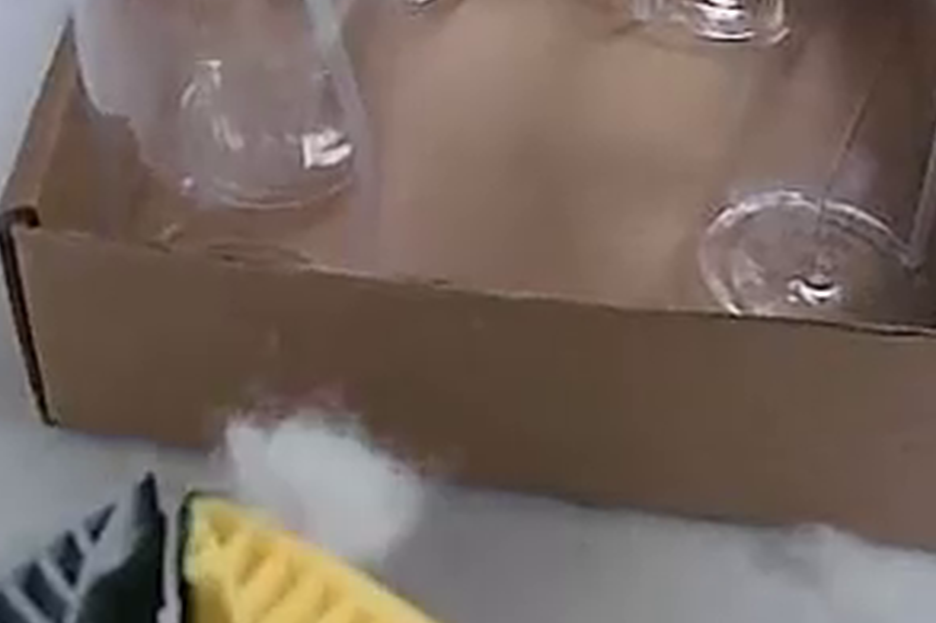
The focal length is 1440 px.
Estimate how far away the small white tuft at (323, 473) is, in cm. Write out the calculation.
Physical size ≈ 3.2 cm
Edges: (232, 422), (415, 526)
Size in the image = √((415 − 232)² + (526 − 422)²) = 210 px
Distance = focal length × physical size ÷ size in the image = 1440 × 3.2 ÷ 210 = 21.9 cm
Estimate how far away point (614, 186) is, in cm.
26.7
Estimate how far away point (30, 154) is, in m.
0.209
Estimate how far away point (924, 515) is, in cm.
21.6
